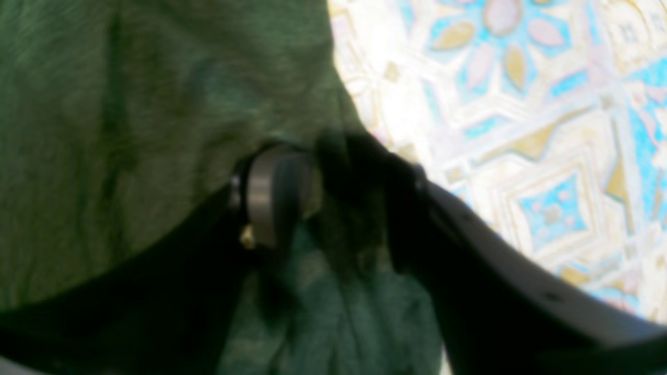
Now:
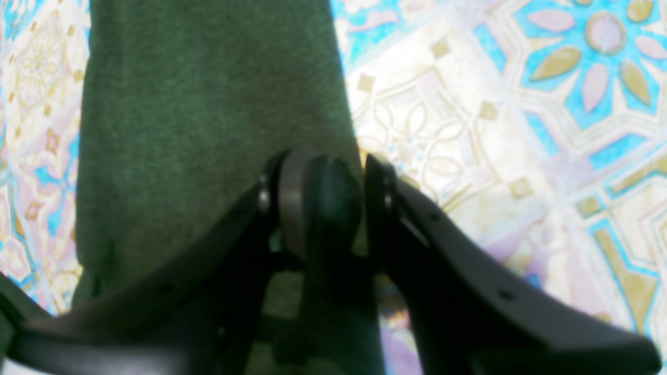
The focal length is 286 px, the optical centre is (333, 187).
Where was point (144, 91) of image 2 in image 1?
out of view
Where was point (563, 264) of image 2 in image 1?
hidden
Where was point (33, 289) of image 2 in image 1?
out of view
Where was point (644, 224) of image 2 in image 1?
[490, 191]
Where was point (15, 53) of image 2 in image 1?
out of view
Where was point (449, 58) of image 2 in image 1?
[362, 3]
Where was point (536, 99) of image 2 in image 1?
[434, 68]
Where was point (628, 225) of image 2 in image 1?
[479, 191]
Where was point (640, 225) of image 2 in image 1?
[487, 192]
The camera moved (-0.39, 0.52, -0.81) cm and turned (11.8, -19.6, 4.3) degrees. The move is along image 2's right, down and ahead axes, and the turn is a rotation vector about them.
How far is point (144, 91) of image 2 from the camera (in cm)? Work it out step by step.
Match in image 1: out of view, so can't triangulate
Depth by eye ≈ 14.4 cm
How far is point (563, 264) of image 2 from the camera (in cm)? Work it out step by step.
Match in image 1: hidden, so can't triangulate
Depth by eye ≈ 11.4 cm
